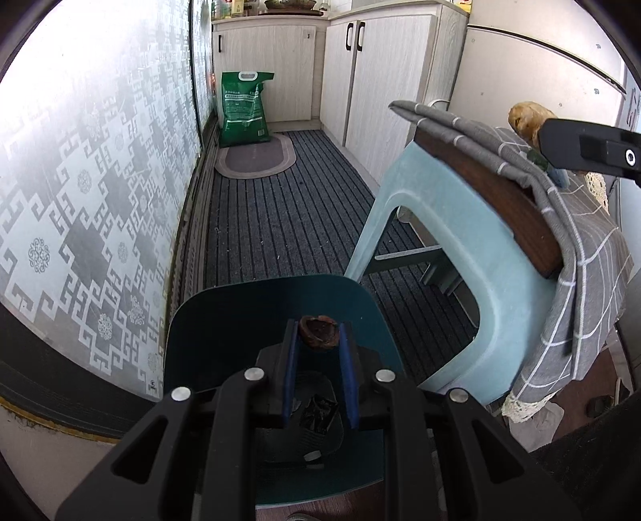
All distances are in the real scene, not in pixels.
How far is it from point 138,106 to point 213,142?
2.684 feet

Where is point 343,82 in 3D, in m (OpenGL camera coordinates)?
(0.109, 0.777, -0.828)

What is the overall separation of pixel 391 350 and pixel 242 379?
0.181 meters

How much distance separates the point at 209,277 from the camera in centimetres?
59.8

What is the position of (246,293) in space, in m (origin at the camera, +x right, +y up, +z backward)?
(-0.080, -0.031, -0.265)

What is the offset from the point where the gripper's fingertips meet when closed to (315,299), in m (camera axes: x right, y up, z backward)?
(-0.003, -0.006, -0.162)

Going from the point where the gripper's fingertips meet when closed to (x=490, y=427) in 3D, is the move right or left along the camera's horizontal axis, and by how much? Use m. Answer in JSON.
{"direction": "right", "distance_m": 0.050}

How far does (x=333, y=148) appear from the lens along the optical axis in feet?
3.735

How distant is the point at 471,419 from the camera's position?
0.051 meters

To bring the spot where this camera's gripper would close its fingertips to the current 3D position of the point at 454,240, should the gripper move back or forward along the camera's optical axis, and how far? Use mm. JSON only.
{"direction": "forward", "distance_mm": 51}

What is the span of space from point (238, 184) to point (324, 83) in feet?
2.499

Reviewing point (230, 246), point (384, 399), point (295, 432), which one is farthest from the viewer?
point (230, 246)

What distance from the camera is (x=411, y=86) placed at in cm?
48.1

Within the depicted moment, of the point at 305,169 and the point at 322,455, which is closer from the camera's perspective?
the point at 322,455

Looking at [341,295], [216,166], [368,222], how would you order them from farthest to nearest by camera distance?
[216,166] > [368,222] > [341,295]

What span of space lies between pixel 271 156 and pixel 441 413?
3.809 ft

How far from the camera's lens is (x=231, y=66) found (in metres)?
0.883

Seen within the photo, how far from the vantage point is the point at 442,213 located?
19.3 centimetres

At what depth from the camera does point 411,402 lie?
0.204ft

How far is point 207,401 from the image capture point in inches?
2.65

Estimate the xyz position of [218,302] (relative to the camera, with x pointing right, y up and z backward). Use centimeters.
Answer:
(-11.2, -4.1, -25.8)

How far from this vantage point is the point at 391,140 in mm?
653

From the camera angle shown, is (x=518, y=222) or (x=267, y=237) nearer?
(x=518, y=222)

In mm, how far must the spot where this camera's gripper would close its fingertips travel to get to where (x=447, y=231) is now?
140

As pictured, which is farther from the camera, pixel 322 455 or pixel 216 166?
pixel 216 166

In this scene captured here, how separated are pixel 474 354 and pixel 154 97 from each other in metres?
0.634

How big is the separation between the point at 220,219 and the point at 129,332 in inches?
22.27
